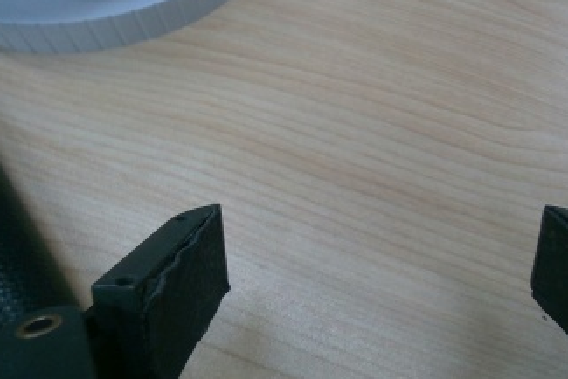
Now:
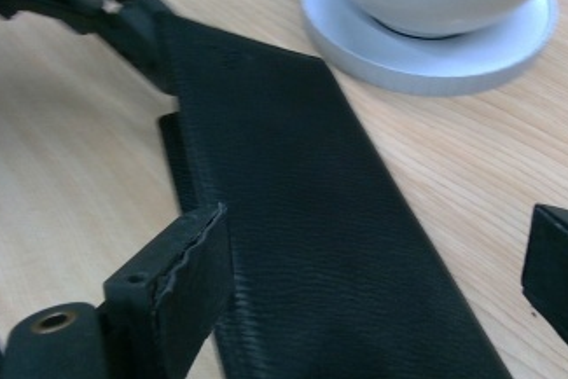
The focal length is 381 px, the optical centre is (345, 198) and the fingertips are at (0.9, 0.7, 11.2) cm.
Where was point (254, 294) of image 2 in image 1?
out of view
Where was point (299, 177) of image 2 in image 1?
out of view
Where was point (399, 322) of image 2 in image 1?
out of view
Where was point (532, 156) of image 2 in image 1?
[231, 87]
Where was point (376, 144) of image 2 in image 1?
[13, 120]
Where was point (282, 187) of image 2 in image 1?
out of view
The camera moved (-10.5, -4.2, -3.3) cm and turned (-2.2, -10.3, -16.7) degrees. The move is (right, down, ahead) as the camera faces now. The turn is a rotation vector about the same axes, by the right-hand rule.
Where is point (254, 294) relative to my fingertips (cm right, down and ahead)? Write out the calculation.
Same point in image 1: out of view, so can't triangulate
Estimated depth ~ 10.5 cm
Right of the camera = (x - centre x) * depth / focal length = (254 - 345) * 10.5 / 381 = -2.5 cm
Down from the camera = (y - centre y) * depth / focal length = (294 - 198) * 10.5 / 381 = 2.6 cm
From the fingertips = (right, down, depth) - fingertips = (-2.5, 2.6, 10.5) - (0.9, 0.7, 11.2) = (-3.4, 1.9, -0.7) cm
If I closed now, would that point be between the fingertips? maybe
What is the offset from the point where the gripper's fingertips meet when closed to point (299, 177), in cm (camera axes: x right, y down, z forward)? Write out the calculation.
Same point in image 1: out of view, so can't triangulate
Estimated depth ~ 15.4 cm
Right of the camera = (x - centre x) * depth / focal length = (299 - 345) * 15.4 / 381 = -1.9 cm
Down from the camera = (y - centre y) * depth / focal length = (177 - 198) * 15.4 / 381 = -0.8 cm
From the fingertips = (right, down, depth) - fingertips = (-1.9, -0.8, 15.4) - (0.9, 0.7, 11.2) = (-2.8, -1.5, 4.2) cm
If I closed now, would that point be between the fingertips? no
